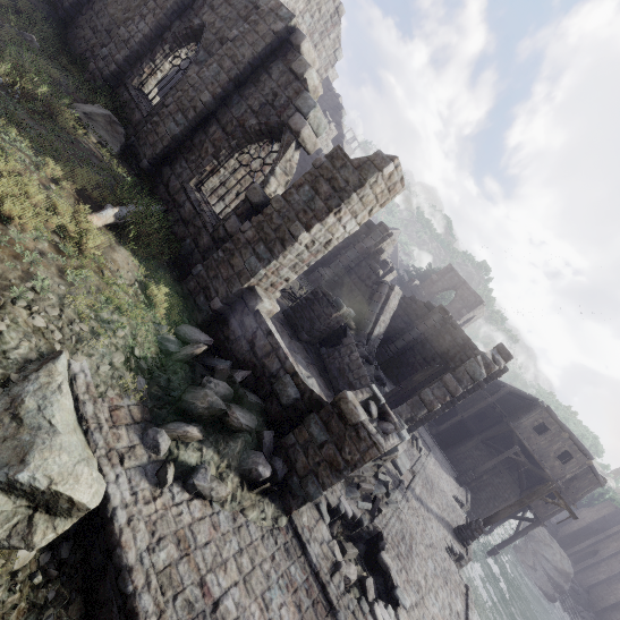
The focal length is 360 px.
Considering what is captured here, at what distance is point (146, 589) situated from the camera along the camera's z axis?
13.4ft

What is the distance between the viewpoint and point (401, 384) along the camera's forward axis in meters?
17.4

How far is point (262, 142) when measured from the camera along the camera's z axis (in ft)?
33.2

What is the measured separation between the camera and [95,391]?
5.25 meters

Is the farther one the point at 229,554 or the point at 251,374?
the point at 251,374

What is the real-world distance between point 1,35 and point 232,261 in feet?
31.6

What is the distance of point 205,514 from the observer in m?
5.58

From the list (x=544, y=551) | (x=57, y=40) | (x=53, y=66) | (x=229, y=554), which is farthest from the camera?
(x=544, y=551)

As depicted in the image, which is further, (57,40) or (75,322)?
(57,40)

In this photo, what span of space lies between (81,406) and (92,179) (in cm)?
556

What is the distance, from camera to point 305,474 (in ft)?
23.2

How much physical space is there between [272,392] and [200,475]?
268cm

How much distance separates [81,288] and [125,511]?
3.67m

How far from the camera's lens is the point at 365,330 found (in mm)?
21710

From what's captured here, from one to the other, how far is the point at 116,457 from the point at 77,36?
56.7ft

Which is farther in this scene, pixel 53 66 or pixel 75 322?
pixel 53 66

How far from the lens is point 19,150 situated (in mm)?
6731

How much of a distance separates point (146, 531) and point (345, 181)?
285 inches

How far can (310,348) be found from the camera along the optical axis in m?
13.9

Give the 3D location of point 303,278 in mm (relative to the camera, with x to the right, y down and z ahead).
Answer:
(-416, -1958, 22586)

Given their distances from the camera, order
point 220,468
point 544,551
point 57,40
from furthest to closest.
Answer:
1. point 544,551
2. point 57,40
3. point 220,468

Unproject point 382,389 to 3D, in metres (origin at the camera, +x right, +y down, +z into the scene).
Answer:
(4.06, 4.44, 20.20)

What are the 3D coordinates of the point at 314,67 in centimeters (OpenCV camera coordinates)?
(13, -688, 1038)
